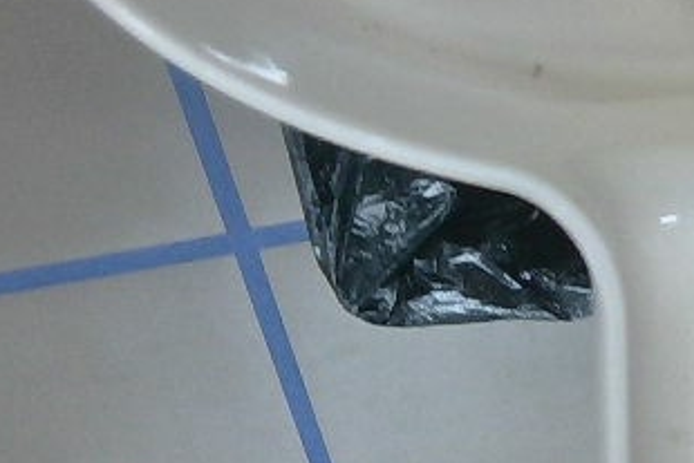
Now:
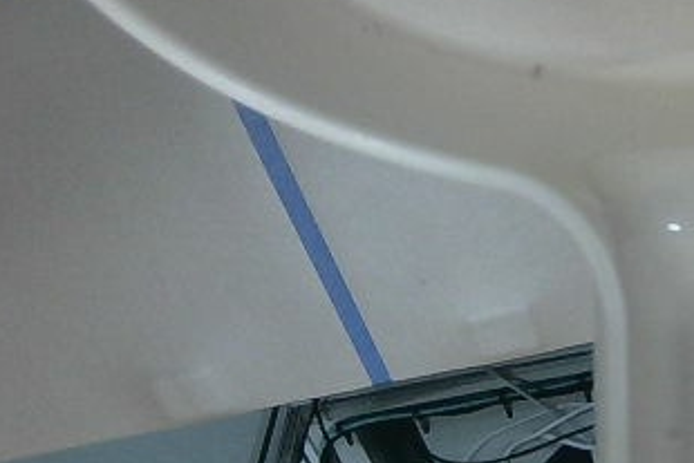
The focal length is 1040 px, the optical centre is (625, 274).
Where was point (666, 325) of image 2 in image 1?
moved
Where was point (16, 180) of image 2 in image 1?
[64, 433]
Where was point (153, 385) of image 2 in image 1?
out of view
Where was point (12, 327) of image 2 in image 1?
out of view
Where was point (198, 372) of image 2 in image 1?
out of view
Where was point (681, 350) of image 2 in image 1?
moved
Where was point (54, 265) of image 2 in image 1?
out of view
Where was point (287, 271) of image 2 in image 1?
out of view
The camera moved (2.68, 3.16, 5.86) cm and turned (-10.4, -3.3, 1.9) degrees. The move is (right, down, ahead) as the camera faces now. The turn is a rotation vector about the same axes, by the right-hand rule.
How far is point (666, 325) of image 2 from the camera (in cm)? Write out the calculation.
Match in image 1: it moved, so can't triangulate
Depth ≈ 14.7 cm
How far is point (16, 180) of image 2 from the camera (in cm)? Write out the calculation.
Match in image 1: (64, 433)
Lens distortion: small
Without the rotation = (64, 433) rotated by (10.4, 3.3, -1.9) degrees = (148, 258)
Shift in x = 148 - 16 = 132 px
Pixels from centre = 148 - 625 = -477 px
Depth = (focal length * move right - pixels from centre * move ahead) / shift = (1040 * 2.68 - (-477) * 5.86) / 132 = (2787.2 - (-2795.22)) / 132 = 5582.42 / 132 = 42.3 cm
